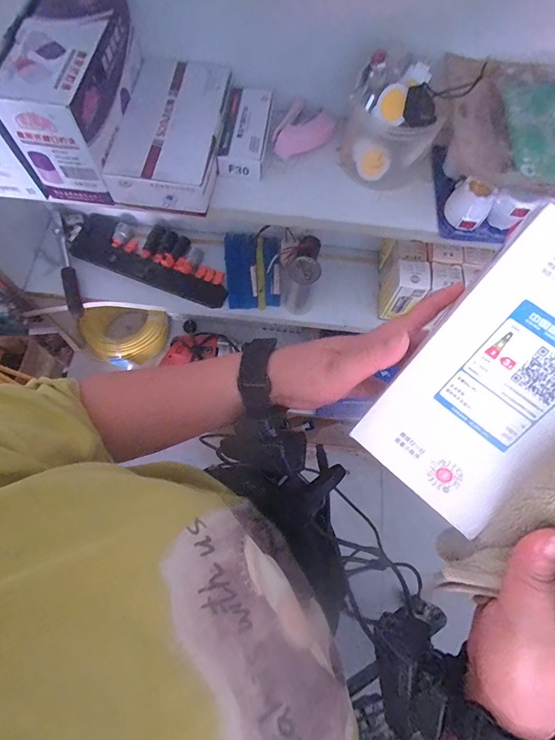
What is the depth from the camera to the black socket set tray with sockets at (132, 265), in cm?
77.5
